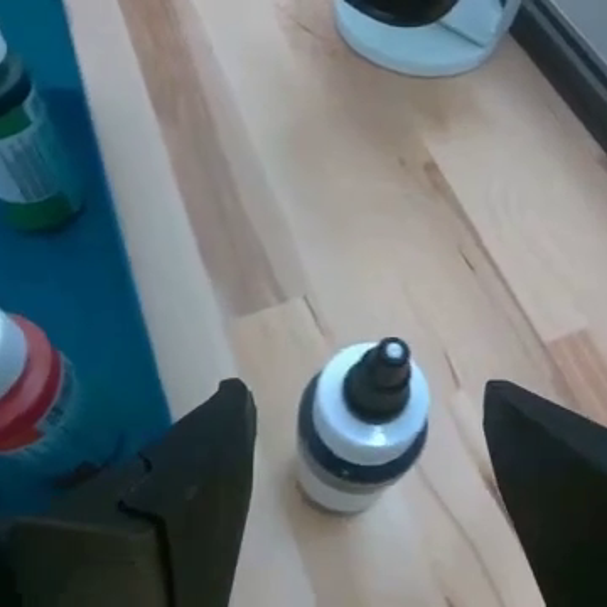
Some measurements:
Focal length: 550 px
(1) Please state the horizontal and vertical adjustment that aligns the gripper's axis with the dark-topped pale bottle at (365, 429). Report lengths in millimeters.
Solution: Left: 0 mm, then down: 14 mm.
(2) How far is it, along the gripper's heading, from the fingertips to the dark-topped pale bottle at (365, 429) in millimeters?
Solution: 11 mm.
